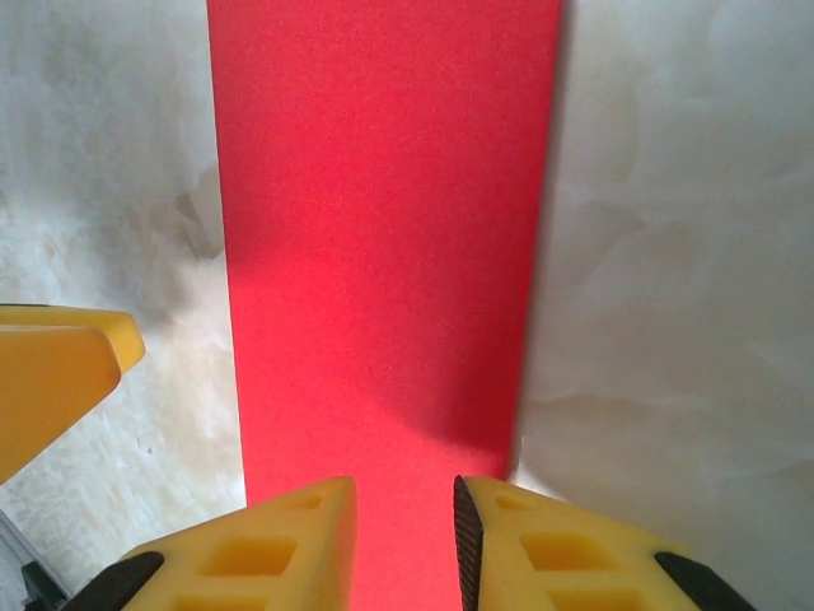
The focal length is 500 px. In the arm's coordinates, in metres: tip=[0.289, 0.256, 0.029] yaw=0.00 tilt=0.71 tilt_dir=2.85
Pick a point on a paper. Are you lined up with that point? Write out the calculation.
Paper: pixel (382, 229)
Going straight down, the gripper lands at: (466, 456)
Offset right in the image ≈ -0.022 m
Offset up in the image ≈ 0.047 m
Image right, in the arm's axes = (cos(yaw), sin(yaw)) = (cos(0.00), sin(0.00)) = (1.000, 0.000)
Image up, in the arm's axes = (-sin(yaw), cos(yaw)) = (0.000, 1.000)
Move = offset right × image right + offset up × image up = -0.022 × (1.000, 0.000) + 0.047 × (0.000, 1.000) = (-0.022, 0.047) m
Goal = tip + move = (0.289, 0.256) + (-0.022, 0.047) = (0.267, 0.303) m
Distance to move = √((-0.022)² + 0.047²) = 0.052 m
Lined up (within 0.02 m)? 0.052 ≥ 0.02, so no
